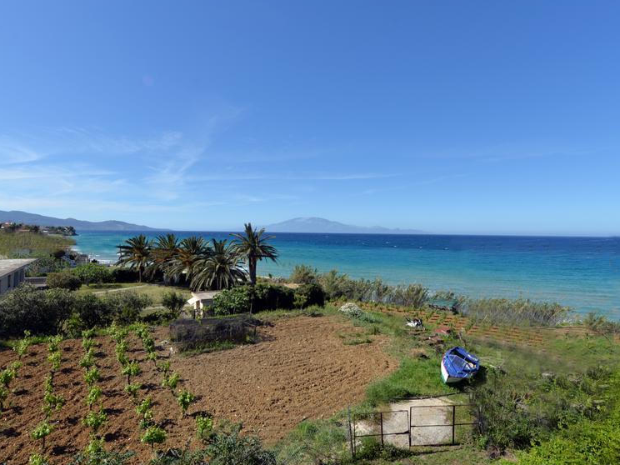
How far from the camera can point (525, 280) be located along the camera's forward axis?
50630mm

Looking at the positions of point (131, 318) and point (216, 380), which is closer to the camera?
point (216, 380)

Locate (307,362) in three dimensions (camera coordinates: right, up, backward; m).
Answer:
(-0.16, -5.78, -15.57)

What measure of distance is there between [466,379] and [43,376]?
15.8m

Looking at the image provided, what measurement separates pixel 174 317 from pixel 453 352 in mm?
15836

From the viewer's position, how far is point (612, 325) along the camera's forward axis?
23499 millimetres

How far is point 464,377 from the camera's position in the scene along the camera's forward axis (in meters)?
13.2

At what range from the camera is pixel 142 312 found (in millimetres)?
22161

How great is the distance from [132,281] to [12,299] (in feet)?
83.2

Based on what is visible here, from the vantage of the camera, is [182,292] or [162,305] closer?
[162,305]

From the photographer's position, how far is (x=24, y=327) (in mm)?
17016

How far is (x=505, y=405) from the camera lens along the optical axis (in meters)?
10.1

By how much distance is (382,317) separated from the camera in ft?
79.7

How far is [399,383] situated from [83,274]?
36886 millimetres

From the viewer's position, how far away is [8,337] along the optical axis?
16.3 m

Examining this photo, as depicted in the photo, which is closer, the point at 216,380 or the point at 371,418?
the point at 371,418

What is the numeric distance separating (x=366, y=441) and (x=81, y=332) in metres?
15.9

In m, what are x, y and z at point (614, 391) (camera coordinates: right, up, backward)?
(7.76, -4.08, -9.51)

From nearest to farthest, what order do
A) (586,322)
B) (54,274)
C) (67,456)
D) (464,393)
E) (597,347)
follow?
(67,456)
(464,393)
(597,347)
(586,322)
(54,274)

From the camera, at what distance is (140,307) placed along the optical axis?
69.6 feet

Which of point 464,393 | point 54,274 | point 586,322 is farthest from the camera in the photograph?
point 54,274

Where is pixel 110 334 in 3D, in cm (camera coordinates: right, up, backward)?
(-1030, -526, -1726)

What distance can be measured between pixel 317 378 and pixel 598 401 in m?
8.51
